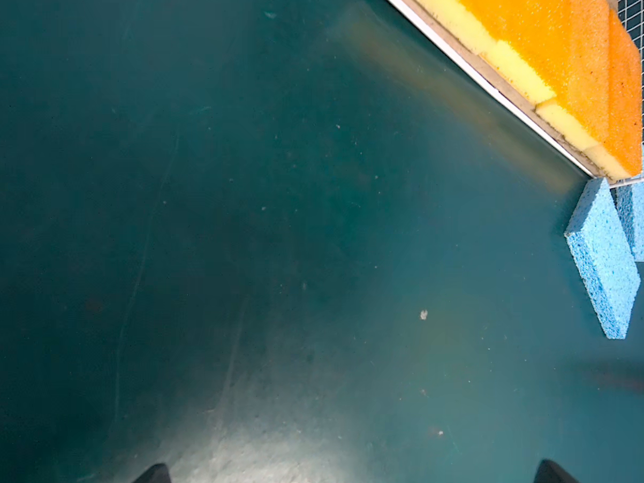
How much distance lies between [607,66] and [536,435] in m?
0.26

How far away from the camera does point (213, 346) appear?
5.11 inches

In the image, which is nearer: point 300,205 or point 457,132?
point 300,205

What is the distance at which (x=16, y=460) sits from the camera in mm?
100

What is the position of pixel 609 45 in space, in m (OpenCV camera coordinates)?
(0.221, -0.139, 0.268)

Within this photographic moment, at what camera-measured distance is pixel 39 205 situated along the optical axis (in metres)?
0.11

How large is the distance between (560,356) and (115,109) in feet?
1.02

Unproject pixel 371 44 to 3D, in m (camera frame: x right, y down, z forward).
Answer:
(0.025, -0.090, 0.184)

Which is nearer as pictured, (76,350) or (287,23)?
(76,350)

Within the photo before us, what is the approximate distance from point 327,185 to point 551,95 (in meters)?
0.17

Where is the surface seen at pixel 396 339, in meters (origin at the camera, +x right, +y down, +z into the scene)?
(0.038, 0.047, 0.174)

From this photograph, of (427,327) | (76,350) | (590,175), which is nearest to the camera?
(76,350)

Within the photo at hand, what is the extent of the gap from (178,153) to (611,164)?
1.054 feet

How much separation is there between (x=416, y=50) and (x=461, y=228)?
0.10 m

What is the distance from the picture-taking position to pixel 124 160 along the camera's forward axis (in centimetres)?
12.3

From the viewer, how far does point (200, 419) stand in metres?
0.12

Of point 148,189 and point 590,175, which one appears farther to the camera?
point 590,175

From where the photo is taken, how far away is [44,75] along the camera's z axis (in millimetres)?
115

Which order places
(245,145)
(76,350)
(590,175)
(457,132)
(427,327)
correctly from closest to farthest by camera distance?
(76,350) < (245,145) < (427,327) < (457,132) < (590,175)

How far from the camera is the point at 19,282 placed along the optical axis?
0.11 metres

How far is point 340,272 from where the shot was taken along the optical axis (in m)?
0.16

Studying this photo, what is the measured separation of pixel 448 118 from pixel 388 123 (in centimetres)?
4.9

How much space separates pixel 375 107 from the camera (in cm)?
18.1
